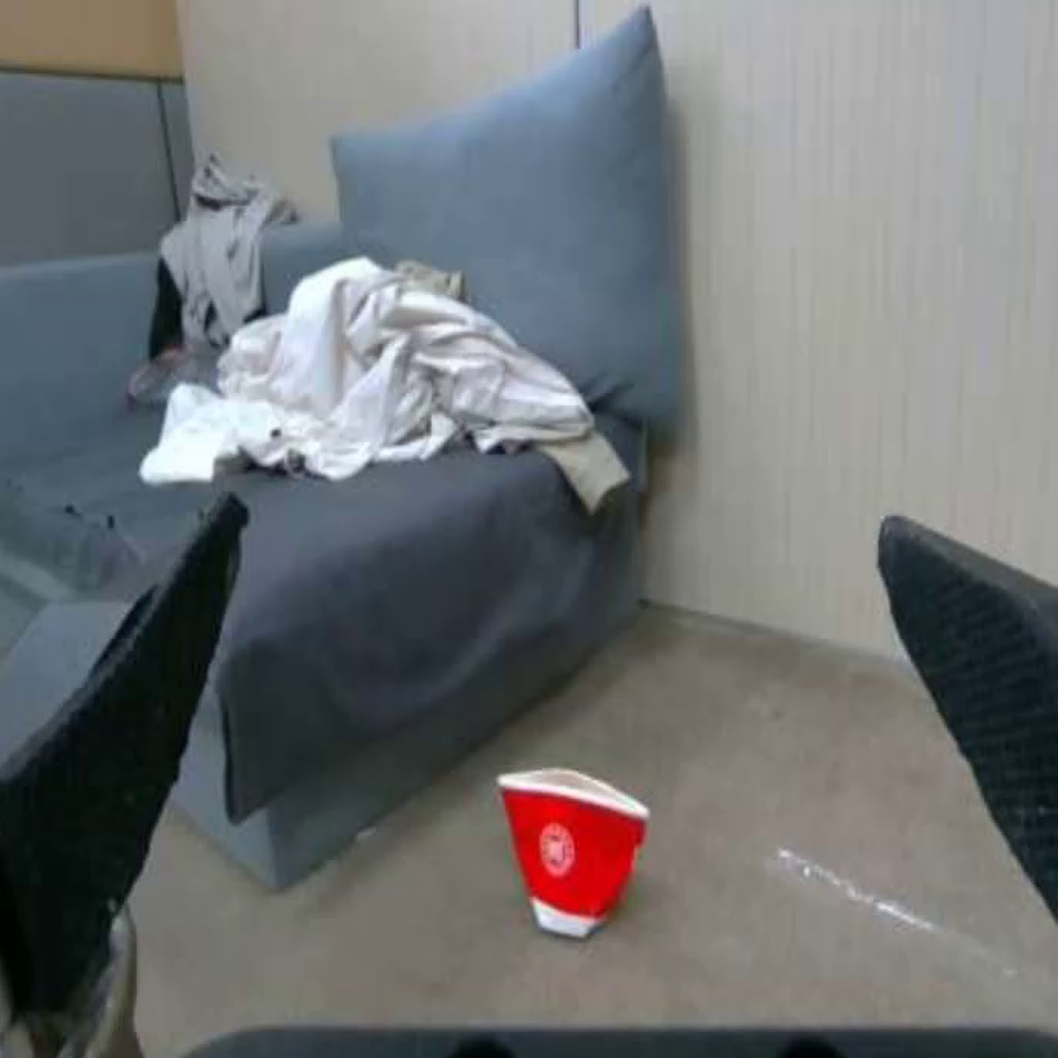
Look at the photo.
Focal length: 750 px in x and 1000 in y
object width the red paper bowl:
13.1 cm
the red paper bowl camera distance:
70.4 cm
